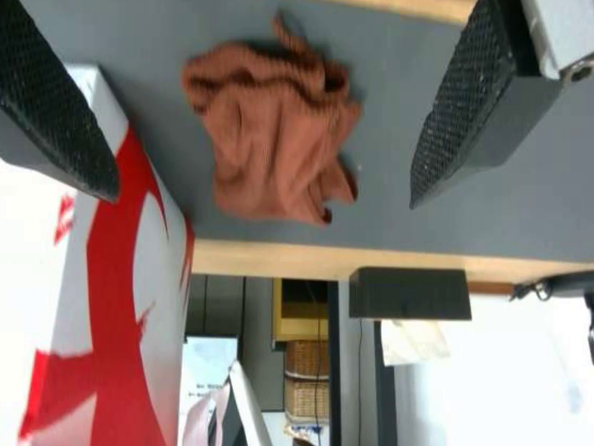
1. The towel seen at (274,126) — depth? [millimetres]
224
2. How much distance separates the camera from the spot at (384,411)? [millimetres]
932
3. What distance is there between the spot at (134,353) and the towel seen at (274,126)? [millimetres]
166
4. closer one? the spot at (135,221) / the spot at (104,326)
spot at (104,326)
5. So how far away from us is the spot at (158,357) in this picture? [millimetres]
304
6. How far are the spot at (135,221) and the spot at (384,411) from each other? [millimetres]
845
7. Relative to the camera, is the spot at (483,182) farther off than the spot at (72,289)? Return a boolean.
True
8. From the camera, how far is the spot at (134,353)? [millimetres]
262
